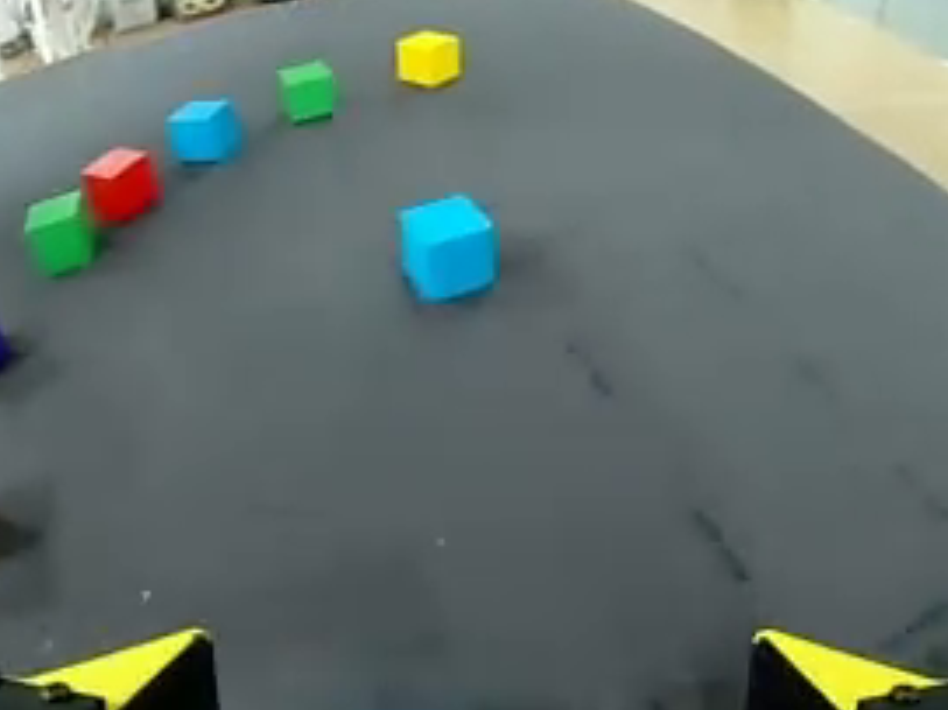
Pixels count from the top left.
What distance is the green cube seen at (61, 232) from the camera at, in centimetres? Close to 31.8 centimetres.
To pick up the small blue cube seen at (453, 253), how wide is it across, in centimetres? Best guess: 3.7 centimetres.
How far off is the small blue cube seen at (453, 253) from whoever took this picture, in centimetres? About 29.7 centimetres.
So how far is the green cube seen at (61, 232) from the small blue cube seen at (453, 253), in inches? About 8.1 inches apart.
